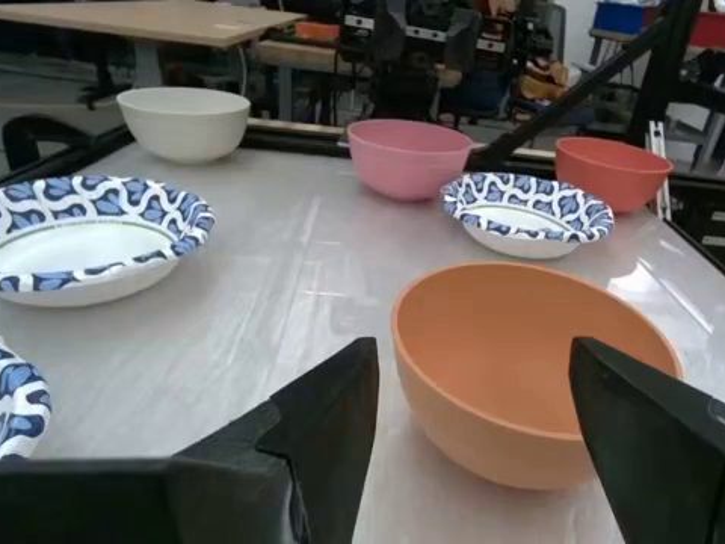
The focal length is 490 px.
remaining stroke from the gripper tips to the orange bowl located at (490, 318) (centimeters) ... 20.8
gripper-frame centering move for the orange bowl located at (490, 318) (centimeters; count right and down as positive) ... [3.1, 8.4]
